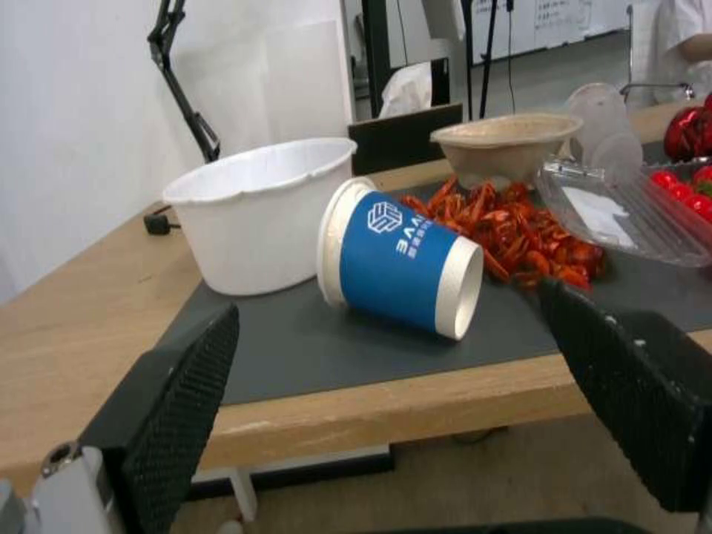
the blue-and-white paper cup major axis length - 5.2 inches
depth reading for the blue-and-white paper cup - 10.5 inches
